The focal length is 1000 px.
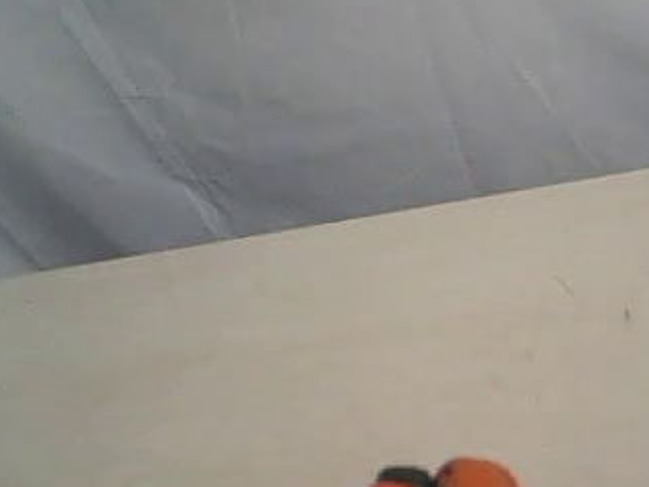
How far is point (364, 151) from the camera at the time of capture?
32.52 inches

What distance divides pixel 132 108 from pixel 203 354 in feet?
1.059

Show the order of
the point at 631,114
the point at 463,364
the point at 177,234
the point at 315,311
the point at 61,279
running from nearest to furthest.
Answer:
the point at 463,364 < the point at 315,311 < the point at 631,114 < the point at 61,279 < the point at 177,234

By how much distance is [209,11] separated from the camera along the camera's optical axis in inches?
31.88

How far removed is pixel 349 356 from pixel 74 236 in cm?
48.7

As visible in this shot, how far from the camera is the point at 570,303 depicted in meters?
0.533

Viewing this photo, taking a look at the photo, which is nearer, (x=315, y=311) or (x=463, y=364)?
(x=463, y=364)

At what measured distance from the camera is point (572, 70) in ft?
2.404

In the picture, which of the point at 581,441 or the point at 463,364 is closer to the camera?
the point at 581,441

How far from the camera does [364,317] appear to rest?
0.601m

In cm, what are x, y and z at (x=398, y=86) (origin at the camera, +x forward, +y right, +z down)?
(78.6, 5.8, -12.3)

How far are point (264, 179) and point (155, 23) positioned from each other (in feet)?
0.502

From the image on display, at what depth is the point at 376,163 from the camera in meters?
0.828

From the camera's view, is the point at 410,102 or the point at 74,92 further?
the point at 74,92

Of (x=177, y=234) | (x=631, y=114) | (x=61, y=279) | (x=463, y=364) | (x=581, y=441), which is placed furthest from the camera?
(x=177, y=234)

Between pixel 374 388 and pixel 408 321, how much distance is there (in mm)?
61

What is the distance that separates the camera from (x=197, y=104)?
85.9 cm

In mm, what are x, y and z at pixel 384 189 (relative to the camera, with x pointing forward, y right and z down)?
(838, 50, -45)

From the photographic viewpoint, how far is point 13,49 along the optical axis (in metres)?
0.893

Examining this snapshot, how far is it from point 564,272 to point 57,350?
358 millimetres

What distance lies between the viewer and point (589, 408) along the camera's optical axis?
0.452 m

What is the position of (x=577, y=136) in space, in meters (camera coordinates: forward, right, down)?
(0.758, 0.194, -0.083)

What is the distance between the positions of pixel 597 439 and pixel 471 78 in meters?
0.392
